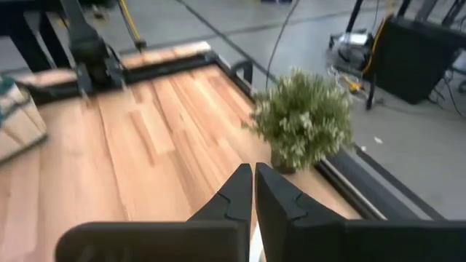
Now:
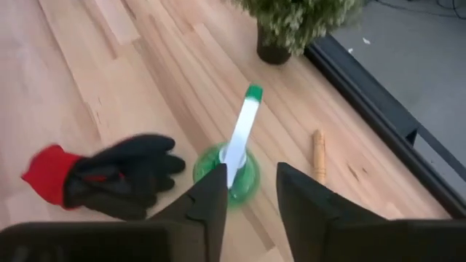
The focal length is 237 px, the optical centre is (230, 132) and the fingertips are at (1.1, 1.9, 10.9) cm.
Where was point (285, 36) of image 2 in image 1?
[292, 159]
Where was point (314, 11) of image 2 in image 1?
[315, 141]
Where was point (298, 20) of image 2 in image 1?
[302, 149]
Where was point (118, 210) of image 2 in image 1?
out of view
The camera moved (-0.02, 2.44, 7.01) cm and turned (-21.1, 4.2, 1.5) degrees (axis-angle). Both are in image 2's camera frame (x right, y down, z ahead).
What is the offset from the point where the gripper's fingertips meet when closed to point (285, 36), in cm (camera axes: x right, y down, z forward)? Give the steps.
Same point in image 1: (292, 159)
Lens distortion: small
Corrected for the turn = (292, 159) rotated by (21.1, -4.2, -1.5) degrees = (275, 69)
Parallax in y = 69 - 36 = 33 px
Pixels from centre = 69 - 132 = -63 px
Depth = (focal length * move down - pixels from centre * move ahead) / parallax = (237 * 2.44 - (-63) * 7.01) / 33 = (578.28 - (-441.63)) / 33 = 1019.91 / 33 = 30.9 cm
Right of the camera: about 7.1 cm
Down from the camera: about -12.7 cm
Offset = (right, down, depth) - fingertips = (7.1, -12.7, 30.9) - (1.1, 1.9, 10.9) = (6.0, -14.6, 20.0) cm
Between the fingers? no
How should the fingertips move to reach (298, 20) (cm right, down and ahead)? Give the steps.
Same point in image 1: (302, 149)
Lens distortion: small
Corrected for the turn = (302, 149) rotated by (21.1, -4.2, -1.5) degrees = (285, 58)
Parallax in y = 58 - 20 = 38 px
Pixels from centre = 58 - 132 = -74 px
Depth = (focal length * move down - pixels from centre * move ahead) / parallax = (237 * 2.44 - (-74) * 7.01) / 38 = (578.28 - (-518.74)) / 38 = 1097.02 / 38 = 28.9 cm
Right of the camera: about 8.4 cm
Down from the camera: about -13.8 cm
Offset = (right, down, depth) - fingertips = (8.4, -13.8, 28.9) - (1.1, 1.9, 10.9) = (7.3, -15.7, 18.0) cm
Between the fingers? no
